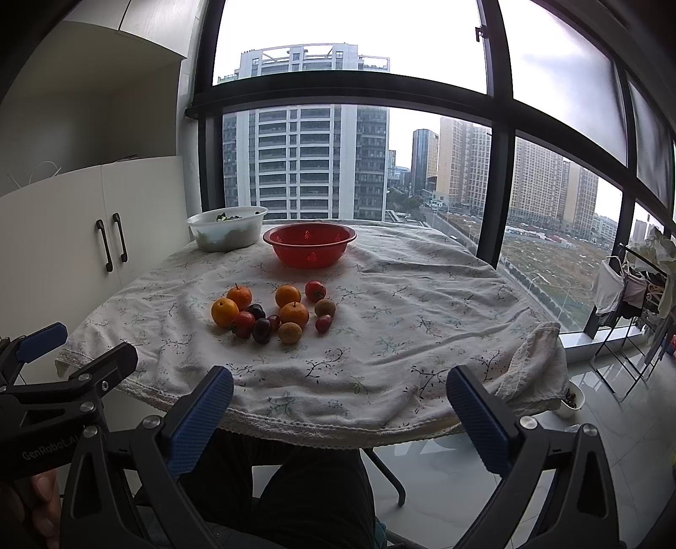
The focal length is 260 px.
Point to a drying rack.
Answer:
(642, 257)

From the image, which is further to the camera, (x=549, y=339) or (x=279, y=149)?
(x=279, y=149)

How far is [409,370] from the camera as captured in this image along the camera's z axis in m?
0.26

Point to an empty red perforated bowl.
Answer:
(309, 245)

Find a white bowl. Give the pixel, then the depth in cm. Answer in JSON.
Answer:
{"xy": [228, 227], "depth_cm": 57.6}

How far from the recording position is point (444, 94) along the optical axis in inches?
27.06

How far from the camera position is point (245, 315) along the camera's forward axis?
314 millimetres

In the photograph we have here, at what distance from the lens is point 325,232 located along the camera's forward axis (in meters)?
0.62

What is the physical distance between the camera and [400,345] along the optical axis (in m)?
0.31

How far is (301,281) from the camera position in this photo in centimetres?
46.4

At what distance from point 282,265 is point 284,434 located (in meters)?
0.38

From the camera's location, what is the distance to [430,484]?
0.77 metres

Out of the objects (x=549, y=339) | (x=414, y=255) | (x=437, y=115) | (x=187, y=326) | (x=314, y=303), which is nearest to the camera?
(x=549, y=339)

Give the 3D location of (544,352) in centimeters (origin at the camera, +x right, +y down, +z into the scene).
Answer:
(25.8, 7.4, 24.4)

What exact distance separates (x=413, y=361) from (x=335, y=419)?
0.11m

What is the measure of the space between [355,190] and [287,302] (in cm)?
76.9

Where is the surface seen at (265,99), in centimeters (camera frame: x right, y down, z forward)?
(-24.7, -66.7, 68.6)

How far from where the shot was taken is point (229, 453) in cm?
33.4

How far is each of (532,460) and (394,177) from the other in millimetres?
1069
